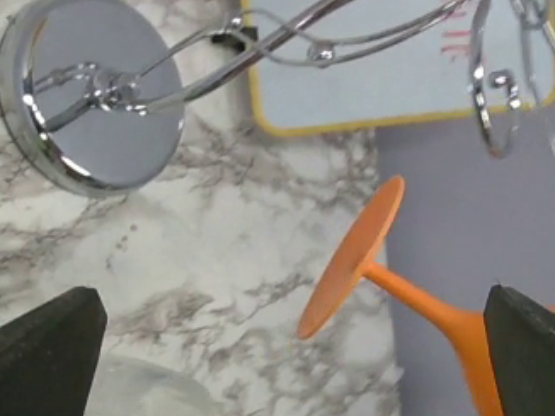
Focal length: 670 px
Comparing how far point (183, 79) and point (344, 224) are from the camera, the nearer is point (183, 79).
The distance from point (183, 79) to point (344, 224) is 26.4cm.
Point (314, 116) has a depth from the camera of 59.7cm.
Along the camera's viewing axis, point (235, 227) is 60.5cm out.
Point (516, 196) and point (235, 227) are 34.5cm apart.
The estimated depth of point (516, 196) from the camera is 74.9cm.
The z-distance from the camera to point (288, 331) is 65.2cm.
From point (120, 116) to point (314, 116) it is 18.1cm.
